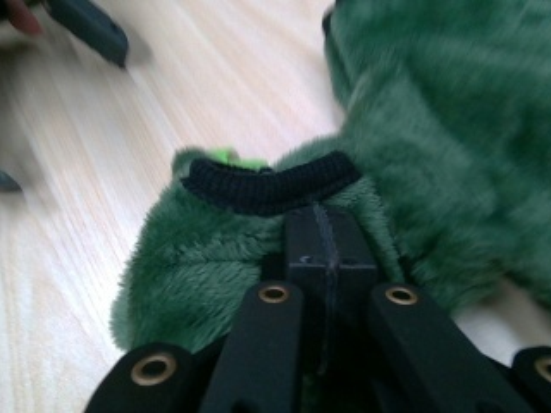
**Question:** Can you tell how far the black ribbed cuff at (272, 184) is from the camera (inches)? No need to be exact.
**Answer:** Around 4 inches.

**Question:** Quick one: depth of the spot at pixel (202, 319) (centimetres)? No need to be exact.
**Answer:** 9 centimetres, roughly.

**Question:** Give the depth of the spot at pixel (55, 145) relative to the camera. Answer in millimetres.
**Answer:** It's 183 millimetres away.

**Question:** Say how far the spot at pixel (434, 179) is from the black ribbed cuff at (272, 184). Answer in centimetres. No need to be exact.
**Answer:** Close to 4 centimetres.

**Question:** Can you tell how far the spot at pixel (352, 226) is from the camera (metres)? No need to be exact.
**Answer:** About 0.09 metres from the camera.

